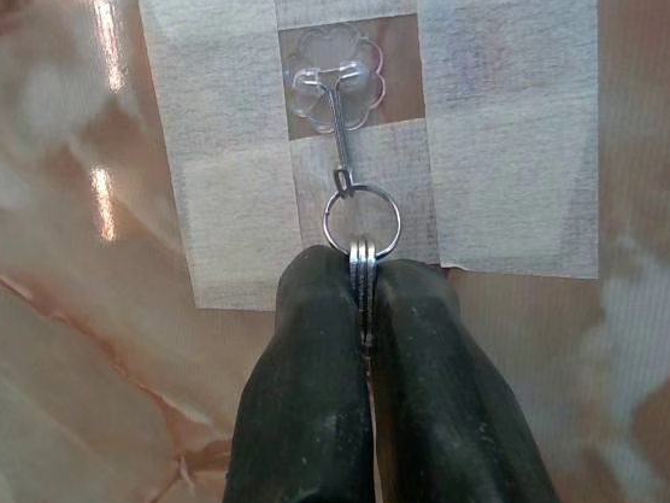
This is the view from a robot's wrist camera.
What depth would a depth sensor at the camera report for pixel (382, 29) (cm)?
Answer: approx. 10.7 centimetres
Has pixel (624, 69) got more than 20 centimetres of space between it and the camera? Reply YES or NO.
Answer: NO
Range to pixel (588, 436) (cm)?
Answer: approx. 12.6 centimetres
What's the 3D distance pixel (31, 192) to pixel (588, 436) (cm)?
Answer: approx. 17.2 centimetres
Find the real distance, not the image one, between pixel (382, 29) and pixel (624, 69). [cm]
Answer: approx. 5.0 centimetres
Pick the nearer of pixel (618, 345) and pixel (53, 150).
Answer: pixel (618, 345)
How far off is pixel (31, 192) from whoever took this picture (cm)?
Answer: approx. 14.7 centimetres
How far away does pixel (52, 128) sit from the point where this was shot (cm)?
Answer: approx. 13.8 centimetres
